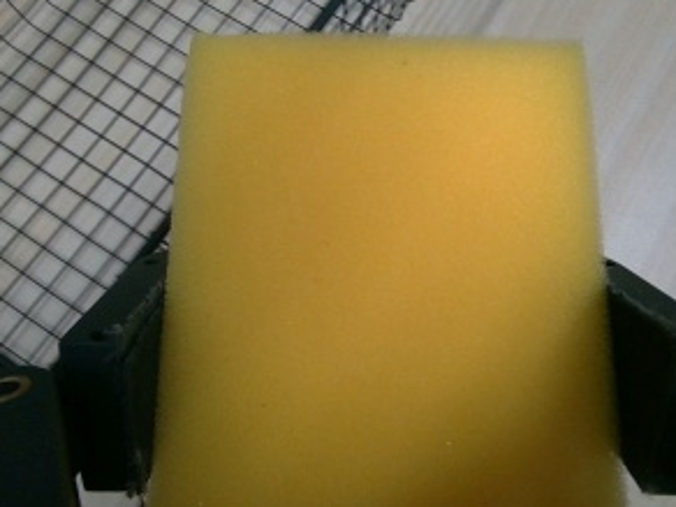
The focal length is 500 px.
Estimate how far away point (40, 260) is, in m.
0.206
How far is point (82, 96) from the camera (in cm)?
22.3
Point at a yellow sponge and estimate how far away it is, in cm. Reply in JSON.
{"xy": [385, 373], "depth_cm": 7.1}
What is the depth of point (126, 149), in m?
0.217
